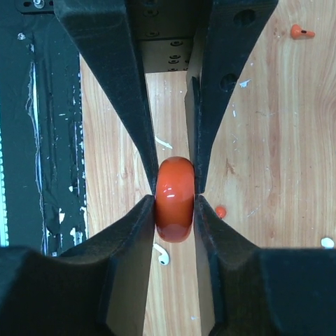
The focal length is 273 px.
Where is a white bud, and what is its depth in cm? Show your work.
Location: (162, 254)
Edge pixels: (158, 244), (166, 264)
Size in pixels = sqrt((166 - 158)^2 + (264 - 244)^2) = 22 px
Physical size ≈ 3.1 cm
Distance from the camera = focal length * physical size / size in pixels = 273 * 3.1 / 22 = 38.5 cm
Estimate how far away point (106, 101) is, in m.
0.377
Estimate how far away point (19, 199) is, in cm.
38.6
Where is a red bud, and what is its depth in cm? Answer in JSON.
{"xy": [301, 31], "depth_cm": 35.5}
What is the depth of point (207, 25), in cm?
9.3
